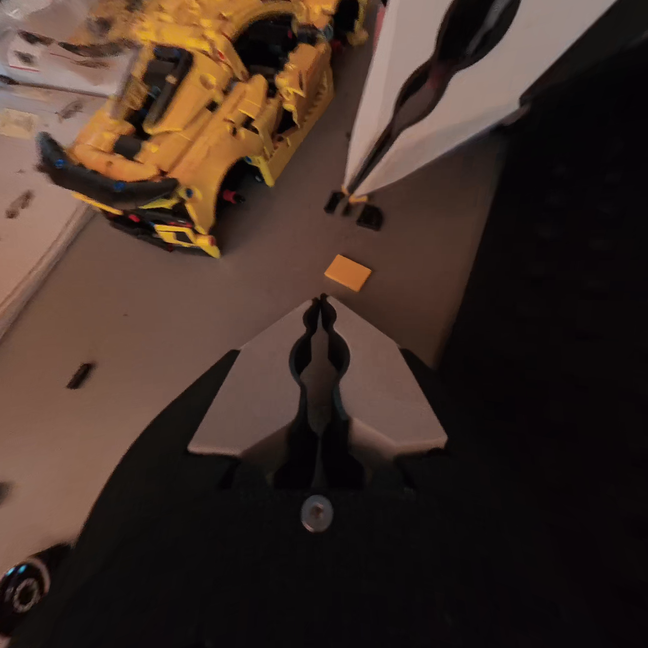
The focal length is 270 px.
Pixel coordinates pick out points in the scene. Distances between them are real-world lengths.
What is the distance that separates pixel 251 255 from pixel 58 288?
14.7 centimetres

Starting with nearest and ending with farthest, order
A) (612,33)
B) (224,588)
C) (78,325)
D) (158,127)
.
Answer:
1. (224,588)
2. (612,33)
3. (158,127)
4. (78,325)

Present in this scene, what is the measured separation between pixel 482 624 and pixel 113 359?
20.8 cm

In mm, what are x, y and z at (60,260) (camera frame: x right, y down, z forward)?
(-201, -48, 207)

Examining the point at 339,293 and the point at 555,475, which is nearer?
the point at 555,475

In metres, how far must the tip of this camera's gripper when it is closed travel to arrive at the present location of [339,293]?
0.02

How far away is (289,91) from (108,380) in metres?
0.21

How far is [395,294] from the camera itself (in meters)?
0.16

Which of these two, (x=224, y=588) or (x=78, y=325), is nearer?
(x=224, y=588)

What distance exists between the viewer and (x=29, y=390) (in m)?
0.17

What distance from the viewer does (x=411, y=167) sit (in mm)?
110

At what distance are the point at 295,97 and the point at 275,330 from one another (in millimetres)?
163

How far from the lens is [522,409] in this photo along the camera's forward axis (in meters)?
0.12

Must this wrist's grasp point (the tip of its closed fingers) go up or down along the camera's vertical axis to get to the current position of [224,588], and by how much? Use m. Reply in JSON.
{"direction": "down", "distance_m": 0.054}

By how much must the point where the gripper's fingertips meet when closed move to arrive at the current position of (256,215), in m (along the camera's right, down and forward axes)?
(-0.048, -0.064, 0.043)

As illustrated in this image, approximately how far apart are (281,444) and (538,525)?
5.5 cm

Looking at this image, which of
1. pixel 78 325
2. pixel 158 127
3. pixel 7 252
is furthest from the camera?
pixel 7 252

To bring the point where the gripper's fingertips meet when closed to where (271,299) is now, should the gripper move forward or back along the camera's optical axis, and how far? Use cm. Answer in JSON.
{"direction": "forward", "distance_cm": 2.0}

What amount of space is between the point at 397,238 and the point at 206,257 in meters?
0.13

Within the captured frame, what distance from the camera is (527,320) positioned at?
0.13 meters

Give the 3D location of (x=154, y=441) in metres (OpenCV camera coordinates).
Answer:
(-0.041, 0.029, 0.066)

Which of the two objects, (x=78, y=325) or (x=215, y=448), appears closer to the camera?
(x=215, y=448)

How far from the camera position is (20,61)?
265 mm

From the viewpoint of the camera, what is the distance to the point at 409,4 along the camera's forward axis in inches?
3.61

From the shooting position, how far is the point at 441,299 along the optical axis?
6.15 inches

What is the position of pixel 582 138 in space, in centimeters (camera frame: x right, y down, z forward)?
(14.7, -10.6, 15.4)

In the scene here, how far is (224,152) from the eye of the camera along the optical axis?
0.16 metres
